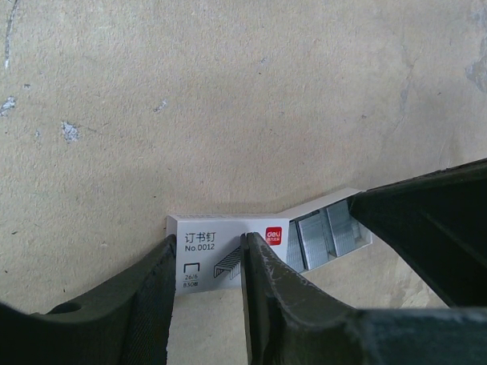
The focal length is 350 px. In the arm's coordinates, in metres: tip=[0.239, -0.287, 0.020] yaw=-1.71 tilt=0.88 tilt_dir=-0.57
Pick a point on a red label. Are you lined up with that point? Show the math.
Red label: pixel (273, 231)
Going straight down, the gripper lands at: (214, 240)
Gap right in the image ~ 0.027 m
Gap up in the image ~ 0.002 m
Image right, in the arm's axes = (cos(yaw), sin(yaw)) = (cos(-1.71), sin(-1.71)) = (-0.139, -0.990)
Image up, in the arm's axes = (-sin(yaw), cos(yaw)) = (0.990, -0.139)
Move = gap right * image right + gap up * image up = 0.027 * (-0.139, -0.990) + 0.002 * (0.990, -0.139) = (-0.002, -0.027) m
Target = tip + move = (0.239, -0.287) + (-0.002, -0.027) = (0.237, -0.314) m
Length of the move = sqrt((-0.002)**2 + (-0.027)**2) = 0.027 m
Lined up (within 0.02 m)? 0.027 >= 0.02, so no
